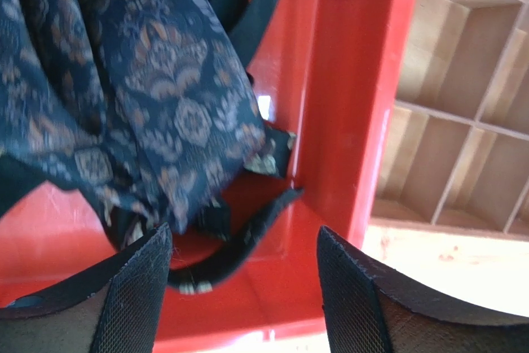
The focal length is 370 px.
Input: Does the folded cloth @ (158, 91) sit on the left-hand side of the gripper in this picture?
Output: yes
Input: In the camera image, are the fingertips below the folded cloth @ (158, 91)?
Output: yes
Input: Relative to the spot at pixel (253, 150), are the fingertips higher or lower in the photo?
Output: lower
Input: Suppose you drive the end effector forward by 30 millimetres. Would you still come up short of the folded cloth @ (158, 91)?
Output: yes
